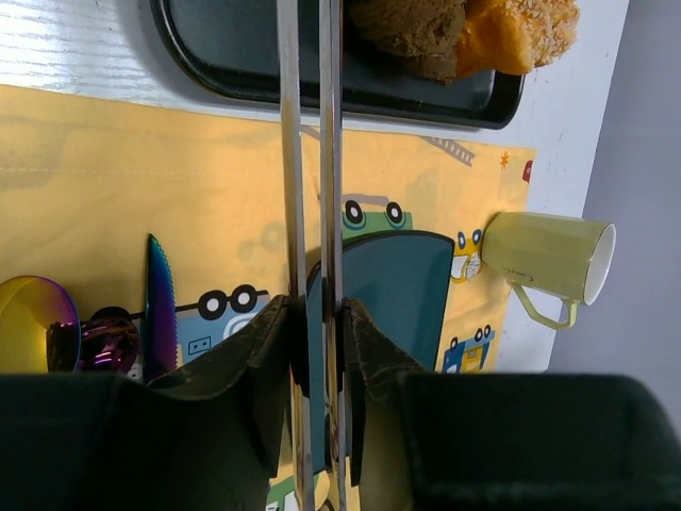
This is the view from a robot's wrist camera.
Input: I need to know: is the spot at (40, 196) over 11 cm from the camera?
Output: yes
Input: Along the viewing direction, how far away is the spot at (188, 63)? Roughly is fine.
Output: about 18 cm
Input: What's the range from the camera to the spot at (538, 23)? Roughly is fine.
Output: about 26 cm
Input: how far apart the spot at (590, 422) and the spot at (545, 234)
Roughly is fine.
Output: about 42 cm
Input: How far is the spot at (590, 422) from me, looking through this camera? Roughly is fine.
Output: about 3 cm
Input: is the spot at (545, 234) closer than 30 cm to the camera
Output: no
